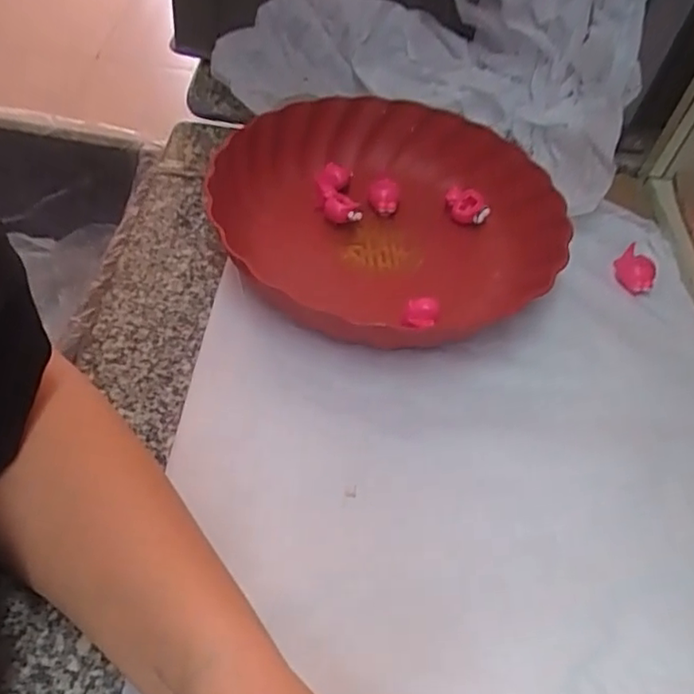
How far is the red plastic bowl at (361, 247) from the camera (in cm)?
46.6
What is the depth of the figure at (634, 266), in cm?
46.7
